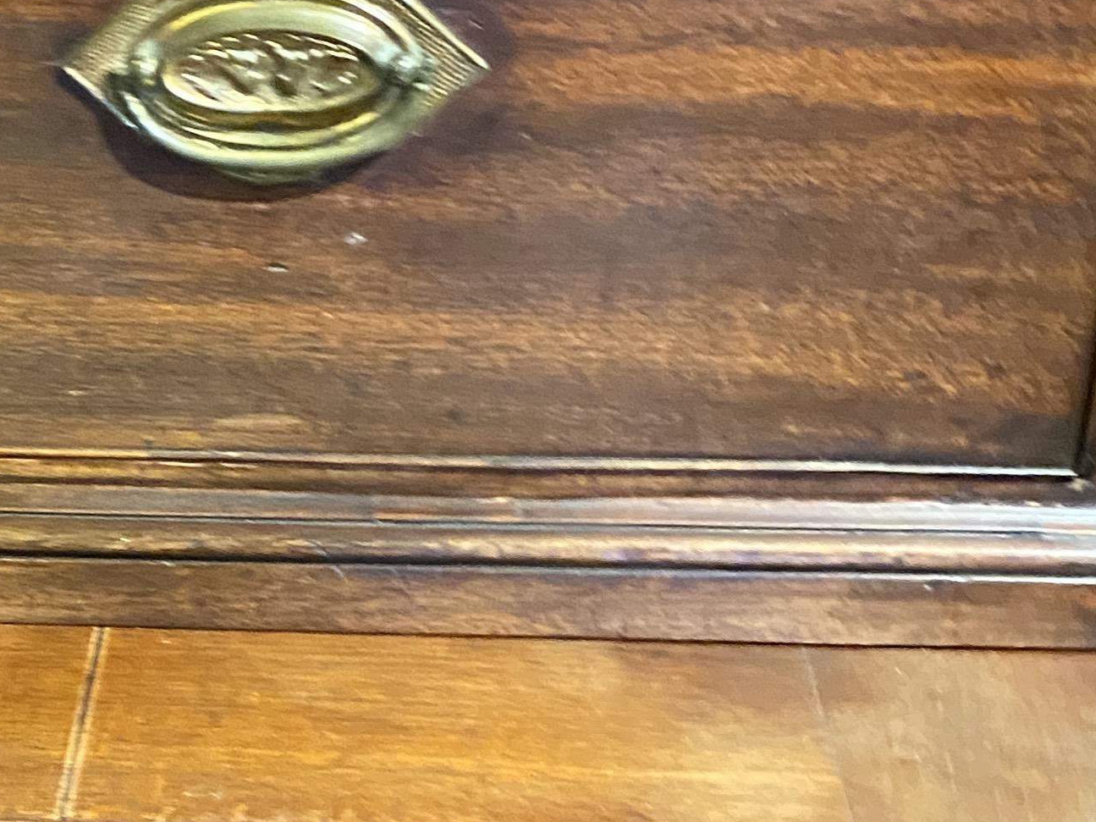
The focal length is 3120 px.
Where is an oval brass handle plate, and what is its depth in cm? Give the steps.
Location: (272, 63)
Edge pixels: (60, 63), (483, 67)
Apparent span = sqrt((483 - 60)^2 + (67 - 63)^2) = 423 px
Actual span ≈ 10.5 cm
Depth = focal length * actual span / apparent span = 3120 * 10.5 / 423 = 77.4 cm
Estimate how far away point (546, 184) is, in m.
0.779
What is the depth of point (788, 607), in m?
0.805
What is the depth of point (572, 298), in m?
0.791
